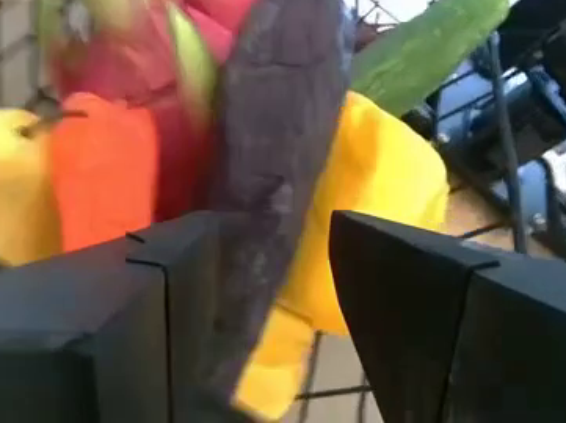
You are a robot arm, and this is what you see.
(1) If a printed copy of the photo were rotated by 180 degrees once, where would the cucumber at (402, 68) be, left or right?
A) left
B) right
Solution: A
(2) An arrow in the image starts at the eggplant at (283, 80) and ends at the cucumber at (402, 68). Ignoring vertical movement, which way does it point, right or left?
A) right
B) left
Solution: A
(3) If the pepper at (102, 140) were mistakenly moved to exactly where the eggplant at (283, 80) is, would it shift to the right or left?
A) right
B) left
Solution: A
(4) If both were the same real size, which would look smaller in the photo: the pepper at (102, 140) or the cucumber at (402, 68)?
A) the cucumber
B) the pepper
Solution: A
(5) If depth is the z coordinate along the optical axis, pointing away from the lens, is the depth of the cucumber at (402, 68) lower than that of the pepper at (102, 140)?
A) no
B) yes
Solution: A
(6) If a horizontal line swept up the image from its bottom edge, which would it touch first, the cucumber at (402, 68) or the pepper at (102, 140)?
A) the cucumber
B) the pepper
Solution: B
